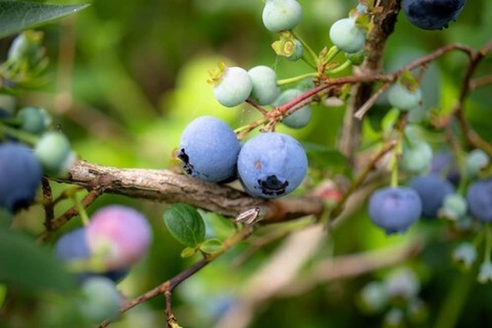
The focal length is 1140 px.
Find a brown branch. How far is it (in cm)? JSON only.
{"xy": [186, 190], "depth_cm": 28.0}
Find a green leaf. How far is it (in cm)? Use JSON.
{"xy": [185, 224], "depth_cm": 27.3}
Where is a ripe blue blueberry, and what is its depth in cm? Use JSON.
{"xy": [81, 253], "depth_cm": 23.6}
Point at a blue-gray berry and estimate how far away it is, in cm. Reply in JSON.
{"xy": [271, 165], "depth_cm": 24.8}
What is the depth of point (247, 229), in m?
0.295
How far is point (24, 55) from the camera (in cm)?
29.4
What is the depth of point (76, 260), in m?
0.233
